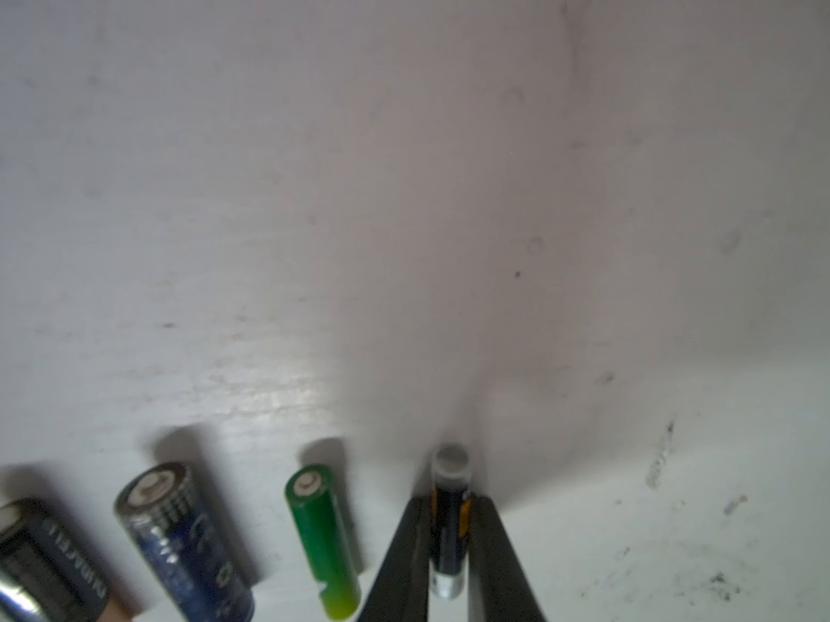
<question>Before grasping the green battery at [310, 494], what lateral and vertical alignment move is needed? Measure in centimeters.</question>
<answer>Slide 3 centimeters to the left and 2 centimeters up.</answer>
